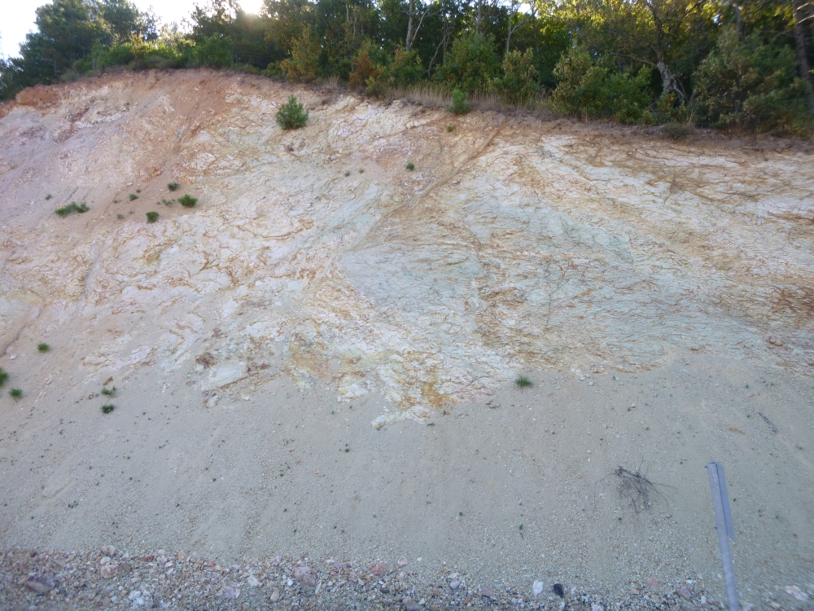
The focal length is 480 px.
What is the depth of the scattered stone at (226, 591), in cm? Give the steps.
Opposite edges: (216, 592), (240, 593)
Real size ≈ 27.8 cm
Size in pixels = sqrt((240 - 216)^2 + (593 - 592)^2) = 24 px
Distance = focal length * real size / size in pixels = 480 * 27.8 / 24 = 556.0 cm
